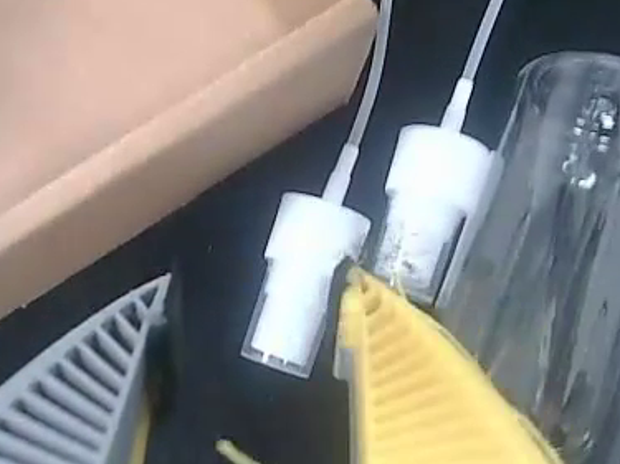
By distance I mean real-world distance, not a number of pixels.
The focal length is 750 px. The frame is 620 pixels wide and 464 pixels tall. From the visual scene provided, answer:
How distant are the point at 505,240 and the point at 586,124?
0.128 feet

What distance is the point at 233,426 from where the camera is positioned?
19.3 cm

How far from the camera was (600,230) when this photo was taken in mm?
199

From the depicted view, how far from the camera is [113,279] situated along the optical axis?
20.0cm

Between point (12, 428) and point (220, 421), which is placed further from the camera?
point (220, 421)

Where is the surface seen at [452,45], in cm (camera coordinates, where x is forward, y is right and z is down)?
(22.3, 4.2, -5.5)

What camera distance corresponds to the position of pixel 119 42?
0.729 feet

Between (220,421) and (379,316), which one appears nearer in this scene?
(379,316)

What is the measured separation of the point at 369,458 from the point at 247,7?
16.4 cm

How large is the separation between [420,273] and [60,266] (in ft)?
0.298

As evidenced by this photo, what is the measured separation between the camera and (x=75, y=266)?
194 millimetres

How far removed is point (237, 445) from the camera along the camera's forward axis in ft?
0.630

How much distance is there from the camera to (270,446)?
192 millimetres

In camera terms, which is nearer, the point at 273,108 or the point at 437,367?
the point at 437,367

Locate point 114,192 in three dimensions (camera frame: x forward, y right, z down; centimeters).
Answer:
(16.2, -4.3, -0.9)

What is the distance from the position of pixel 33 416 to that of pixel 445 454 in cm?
5.3

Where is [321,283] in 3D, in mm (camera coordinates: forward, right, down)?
(188, 3, 13)

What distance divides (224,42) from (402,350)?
137mm

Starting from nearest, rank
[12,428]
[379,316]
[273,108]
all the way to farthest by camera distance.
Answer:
[12,428] → [379,316] → [273,108]

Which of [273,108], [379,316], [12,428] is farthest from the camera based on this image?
[273,108]

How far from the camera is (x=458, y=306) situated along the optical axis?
0.194 meters

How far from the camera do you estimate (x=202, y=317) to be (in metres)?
0.199

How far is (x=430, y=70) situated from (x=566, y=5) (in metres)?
0.046
